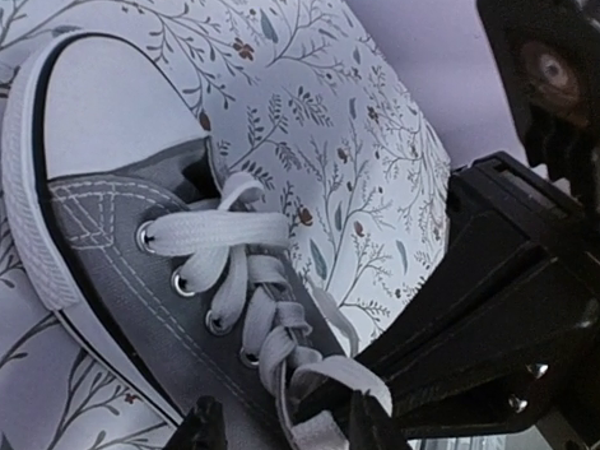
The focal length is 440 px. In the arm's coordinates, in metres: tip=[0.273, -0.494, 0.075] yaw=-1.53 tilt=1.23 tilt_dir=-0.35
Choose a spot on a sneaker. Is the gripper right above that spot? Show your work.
Sneaker: at (172, 282)
Where the gripper would land: (144, 421)
Offset right in the image ≈ -0.021 m, ignoring height (the point only appears right of the landing spot because of the viewpoint)
Offset up in the image ≈ 0.035 m
Image right, in the arm's axes = (cos(yaw), sin(yaw)) = (cos(-1.53), sin(-1.53)) = (0.041, -0.999)
Image up, in the arm's axes = (-sin(yaw), cos(yaw)) = (0.999, 0.041)
Move = offset right · image right + offset up · image up = -0.021 · (0.041, -0.999) + 0.035 · (0.999, 0.041) = (0.034, 0.022) m
Goal = tip + move = (0.273, -0.494) + (0.034, 0.022) = (0.307, -0.472) m
Length of the move = √(0.034² + 0.022²) = 0.040 m
Lined up (within 0.02 m)? 0.040 ≥ 0.02, so no
